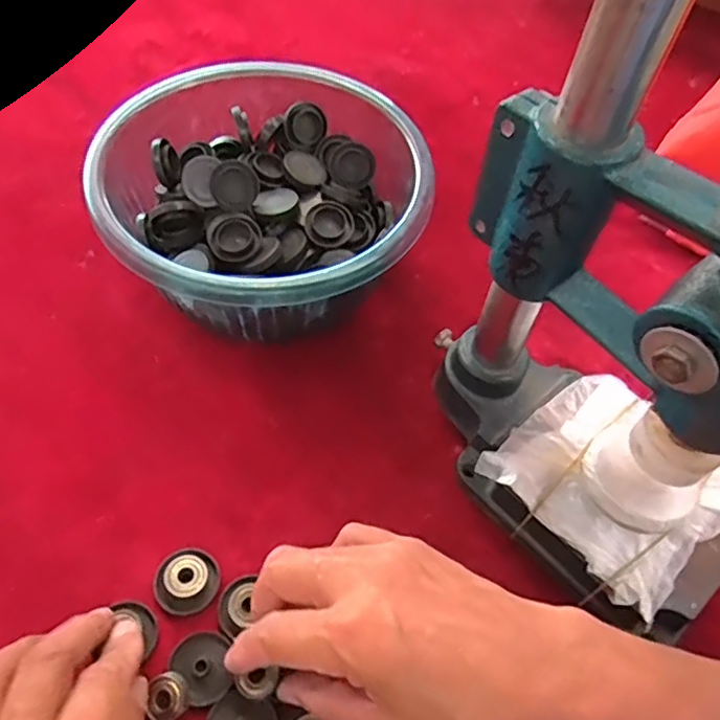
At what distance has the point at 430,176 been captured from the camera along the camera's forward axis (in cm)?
40.1

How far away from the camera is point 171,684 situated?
30.2 centimetres

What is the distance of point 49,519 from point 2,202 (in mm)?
271

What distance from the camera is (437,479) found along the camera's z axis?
0.379 metres

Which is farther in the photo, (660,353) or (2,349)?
(2,349)

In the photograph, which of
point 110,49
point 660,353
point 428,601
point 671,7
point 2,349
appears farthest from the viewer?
point 110,49

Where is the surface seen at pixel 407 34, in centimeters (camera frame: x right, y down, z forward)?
(4.9, -33.8, 65.9)

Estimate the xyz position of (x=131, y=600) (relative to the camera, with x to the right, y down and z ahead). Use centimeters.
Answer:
(-11.8, 12.4, 32.9)

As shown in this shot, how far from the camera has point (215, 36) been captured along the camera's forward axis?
628mm

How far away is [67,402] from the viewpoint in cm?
40.1

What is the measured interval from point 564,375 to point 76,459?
11.87 inches

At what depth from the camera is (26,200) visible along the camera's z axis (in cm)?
49.4

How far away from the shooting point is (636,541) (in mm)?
332

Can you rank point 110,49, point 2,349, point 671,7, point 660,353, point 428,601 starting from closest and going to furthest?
point 671,7, point 660,353, point 428,601, point 2,349, point 110,49

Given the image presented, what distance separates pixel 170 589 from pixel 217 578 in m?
0.026

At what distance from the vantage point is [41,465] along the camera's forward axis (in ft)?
1.231

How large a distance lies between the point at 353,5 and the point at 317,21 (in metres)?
0.054

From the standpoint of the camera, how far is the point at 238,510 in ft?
1.201

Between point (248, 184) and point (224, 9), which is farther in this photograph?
point (224, 9)

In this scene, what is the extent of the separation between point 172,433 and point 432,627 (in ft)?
0.684

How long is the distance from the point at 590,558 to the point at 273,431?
0.636 feet

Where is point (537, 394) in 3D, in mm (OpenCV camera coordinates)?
(109, 21, 390)

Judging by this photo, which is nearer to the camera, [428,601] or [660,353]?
[660,353]
